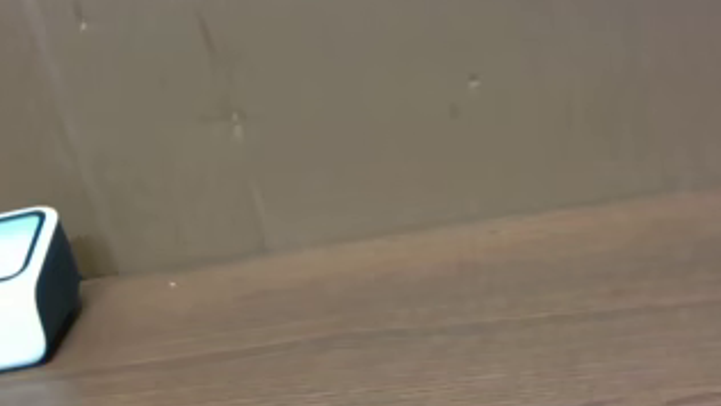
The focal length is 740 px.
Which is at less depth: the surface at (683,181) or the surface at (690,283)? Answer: the surface at (690,283)
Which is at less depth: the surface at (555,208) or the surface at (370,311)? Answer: the surface at (370,311)
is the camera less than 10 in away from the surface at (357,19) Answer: no
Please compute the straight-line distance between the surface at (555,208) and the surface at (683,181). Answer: about 3.8 in
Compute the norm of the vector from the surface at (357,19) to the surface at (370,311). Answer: about 8.7 in
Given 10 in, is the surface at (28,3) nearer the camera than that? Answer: no
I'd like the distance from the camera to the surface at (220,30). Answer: about 23.2 in
